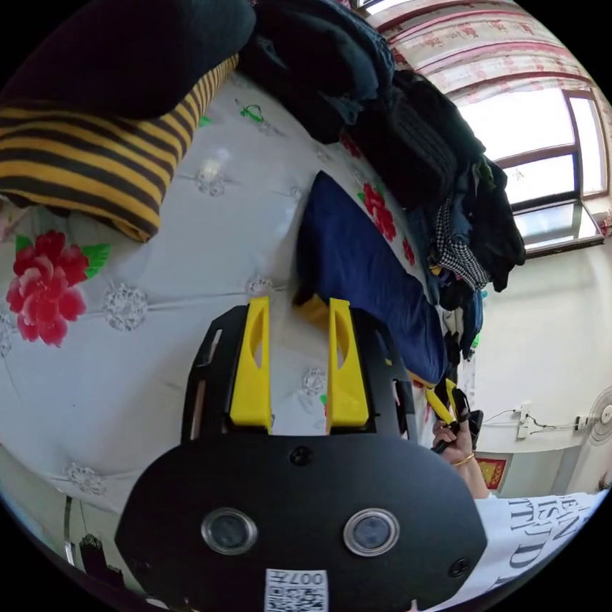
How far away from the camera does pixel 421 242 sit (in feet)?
1.792

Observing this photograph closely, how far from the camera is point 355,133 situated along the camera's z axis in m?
0.373

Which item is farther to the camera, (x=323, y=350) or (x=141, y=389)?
(x=323, y=350)

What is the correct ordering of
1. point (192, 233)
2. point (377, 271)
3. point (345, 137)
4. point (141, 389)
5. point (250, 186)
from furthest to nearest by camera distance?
point (345, 137) > point (377, 271) > point (250, 186) > point (192, 233) > point (141, 389)

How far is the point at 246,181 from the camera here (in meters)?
0.183

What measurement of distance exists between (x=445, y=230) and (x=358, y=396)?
53.6 cm

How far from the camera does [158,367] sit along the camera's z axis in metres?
0.115

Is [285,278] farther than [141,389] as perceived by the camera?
Yes

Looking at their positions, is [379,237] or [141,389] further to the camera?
[379,237]

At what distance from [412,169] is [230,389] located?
1.794 ft

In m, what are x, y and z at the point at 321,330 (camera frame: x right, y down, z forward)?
(0.018, 0.028, 0.230)

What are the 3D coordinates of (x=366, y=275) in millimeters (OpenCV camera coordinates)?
(86, -43, 275)

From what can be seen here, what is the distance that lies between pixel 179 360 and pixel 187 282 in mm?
59

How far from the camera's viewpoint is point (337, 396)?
0.227ft

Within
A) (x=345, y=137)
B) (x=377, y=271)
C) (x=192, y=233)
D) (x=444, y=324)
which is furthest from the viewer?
(x=444, y=324)

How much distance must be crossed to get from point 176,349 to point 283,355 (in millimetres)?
98

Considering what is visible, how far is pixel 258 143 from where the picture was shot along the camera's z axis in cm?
19.7

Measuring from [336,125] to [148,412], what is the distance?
0.491m

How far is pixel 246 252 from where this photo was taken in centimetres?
17.6

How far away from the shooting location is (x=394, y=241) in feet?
1.417

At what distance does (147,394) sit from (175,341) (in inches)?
1.73

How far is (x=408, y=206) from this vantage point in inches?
19.92

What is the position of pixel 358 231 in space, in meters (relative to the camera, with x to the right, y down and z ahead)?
(0.077, -0.108, 0.276)
